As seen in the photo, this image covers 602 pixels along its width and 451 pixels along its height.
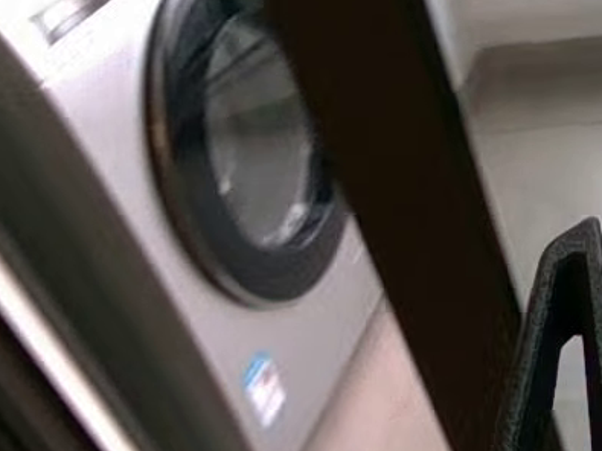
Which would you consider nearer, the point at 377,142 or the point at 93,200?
the point at 377,142

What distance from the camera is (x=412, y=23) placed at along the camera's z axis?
540mm

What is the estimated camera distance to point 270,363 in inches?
55.08

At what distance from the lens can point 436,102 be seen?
562mm

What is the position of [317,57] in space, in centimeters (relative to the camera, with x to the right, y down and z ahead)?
(1.1, -9.5, 57.1)

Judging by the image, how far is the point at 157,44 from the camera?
1.212 meters

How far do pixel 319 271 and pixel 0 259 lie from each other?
56.9 cm

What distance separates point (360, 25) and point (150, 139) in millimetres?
685

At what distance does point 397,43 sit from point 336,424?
109.7cm

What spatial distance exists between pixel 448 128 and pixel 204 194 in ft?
2.373

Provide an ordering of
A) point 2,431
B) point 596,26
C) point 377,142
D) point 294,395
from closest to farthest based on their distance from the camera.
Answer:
point 377,142 < point 2,431 < point 294,395 < point 596,26

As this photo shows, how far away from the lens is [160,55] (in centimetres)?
121.0

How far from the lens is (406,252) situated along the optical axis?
24.93 inches

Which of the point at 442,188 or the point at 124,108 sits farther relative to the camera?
the point at 124,108

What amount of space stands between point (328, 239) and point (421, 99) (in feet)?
3.076

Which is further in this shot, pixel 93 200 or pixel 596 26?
pixel 596 26

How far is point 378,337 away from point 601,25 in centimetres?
99.8

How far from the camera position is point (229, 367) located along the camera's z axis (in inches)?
52.07

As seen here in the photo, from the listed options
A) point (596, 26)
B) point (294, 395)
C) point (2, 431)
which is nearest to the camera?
point (2, 431)

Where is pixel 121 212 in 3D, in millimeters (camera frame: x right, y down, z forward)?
(-193, -12, 1168)

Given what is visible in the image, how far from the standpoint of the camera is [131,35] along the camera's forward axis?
46.68 inches

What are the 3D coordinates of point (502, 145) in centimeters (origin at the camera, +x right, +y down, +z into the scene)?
(42.0, -16.8, 202.6)

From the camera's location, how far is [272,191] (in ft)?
4.527
